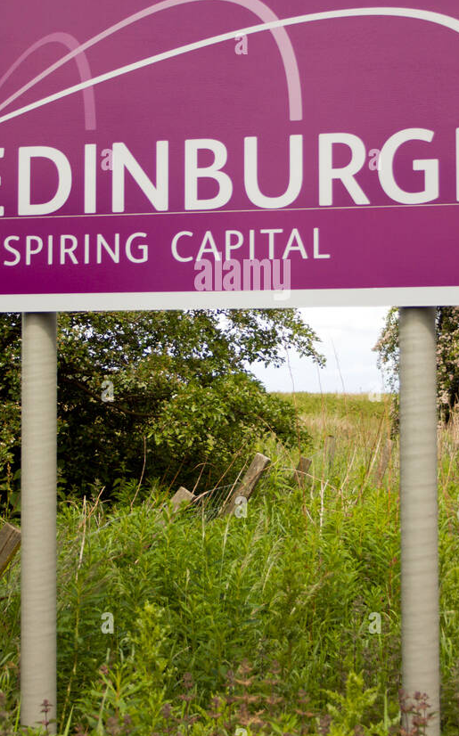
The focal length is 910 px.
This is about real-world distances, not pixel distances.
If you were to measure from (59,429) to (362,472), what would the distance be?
3365mm

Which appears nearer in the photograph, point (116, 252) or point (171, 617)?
point (116, 252)

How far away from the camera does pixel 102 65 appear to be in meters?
3.19

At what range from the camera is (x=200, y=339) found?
341 inches

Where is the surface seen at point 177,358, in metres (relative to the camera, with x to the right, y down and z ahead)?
(-0.48, -0.09, 8.44)

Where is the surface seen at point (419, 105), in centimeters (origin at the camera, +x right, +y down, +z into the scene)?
(62, -85, 292)

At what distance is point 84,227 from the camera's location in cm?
319

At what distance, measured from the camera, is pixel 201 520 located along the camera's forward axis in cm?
572

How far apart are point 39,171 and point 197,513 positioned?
386 centimetres

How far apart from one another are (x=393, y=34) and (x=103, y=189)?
111cm

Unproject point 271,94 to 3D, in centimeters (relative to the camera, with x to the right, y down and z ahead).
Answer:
(14, -92, 303)

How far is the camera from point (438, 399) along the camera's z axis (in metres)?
12.8

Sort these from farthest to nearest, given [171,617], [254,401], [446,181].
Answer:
1. [254,401]
2. [171,617]
3. [446,181]

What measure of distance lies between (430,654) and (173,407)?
5.05 metres

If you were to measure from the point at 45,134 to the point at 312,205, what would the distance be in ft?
3.27

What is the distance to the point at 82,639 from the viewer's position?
12.8 feet

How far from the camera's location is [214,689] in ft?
12.0

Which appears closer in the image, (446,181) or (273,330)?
(446,181)

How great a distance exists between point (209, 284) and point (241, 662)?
4.04ft

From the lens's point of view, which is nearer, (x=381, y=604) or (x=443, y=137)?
(x=443, y=137)

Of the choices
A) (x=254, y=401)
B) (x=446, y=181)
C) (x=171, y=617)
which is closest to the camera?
(x=446, y=181)

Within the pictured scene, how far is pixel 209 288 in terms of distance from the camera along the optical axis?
3.07 metres

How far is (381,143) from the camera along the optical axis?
9.63 ft
